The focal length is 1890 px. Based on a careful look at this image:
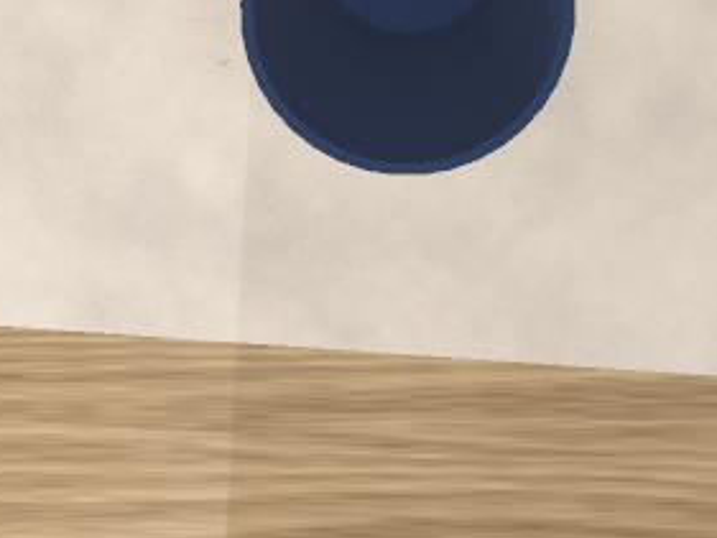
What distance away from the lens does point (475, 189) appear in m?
0.560

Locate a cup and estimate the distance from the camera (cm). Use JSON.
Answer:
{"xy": [406, 11], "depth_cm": 53.8}

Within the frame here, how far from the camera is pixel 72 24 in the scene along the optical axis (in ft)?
1.793

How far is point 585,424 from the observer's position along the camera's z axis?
58.4cm

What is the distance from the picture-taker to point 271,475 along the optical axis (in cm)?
59.3

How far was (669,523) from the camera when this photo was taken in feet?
1.952

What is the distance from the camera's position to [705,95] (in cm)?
54.8

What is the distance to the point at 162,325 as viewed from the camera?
1.893 ft

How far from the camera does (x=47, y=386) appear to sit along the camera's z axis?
585 millimetres
